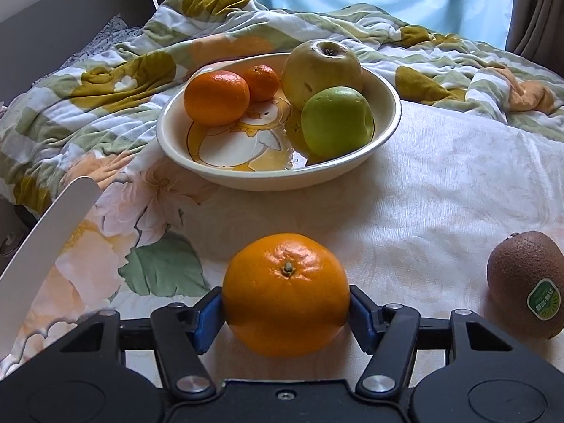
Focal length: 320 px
Q: How wide should I open the fingers to get around the small orange fruit at pixel <286, 297>? Answer in centimeters.
A: about 5.1 cm
Q: How far from the brown fruit at pixel <528, 270> is the sticker at pixel <544, 300>? Answer in centimeters.
A: about 1.8 cm
